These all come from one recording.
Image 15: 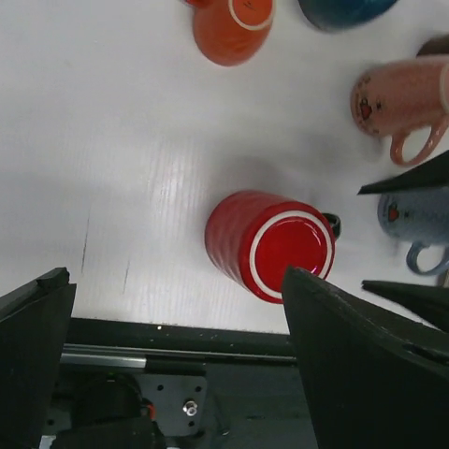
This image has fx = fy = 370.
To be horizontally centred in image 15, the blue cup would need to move left.
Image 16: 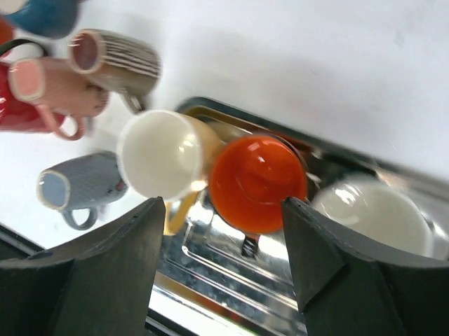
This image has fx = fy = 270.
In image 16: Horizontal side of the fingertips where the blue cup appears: left
